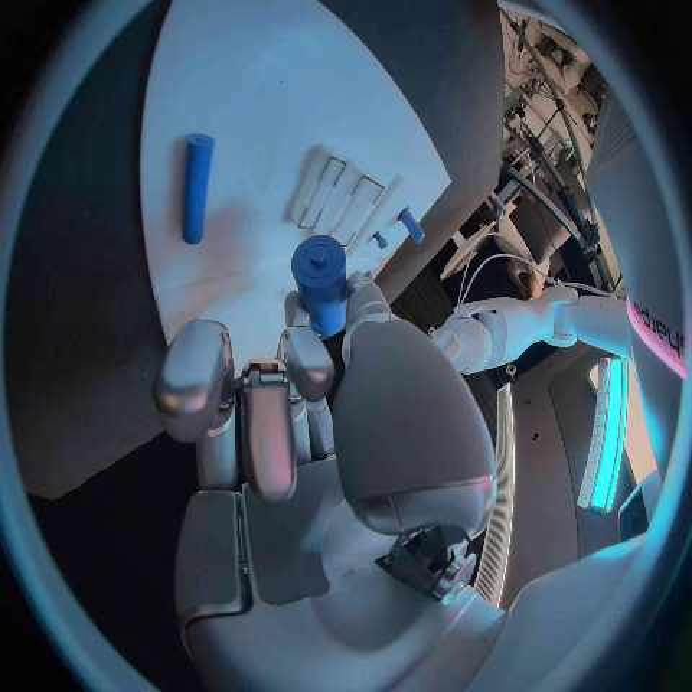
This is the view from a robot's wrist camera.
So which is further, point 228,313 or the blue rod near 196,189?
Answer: Point 228,313
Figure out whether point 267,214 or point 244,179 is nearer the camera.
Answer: Point 244,179
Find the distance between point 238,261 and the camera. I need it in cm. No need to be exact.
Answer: 15 centimetres
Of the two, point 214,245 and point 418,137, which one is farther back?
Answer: Point 418,137
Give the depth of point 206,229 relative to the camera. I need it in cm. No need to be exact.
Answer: 10 centimetres
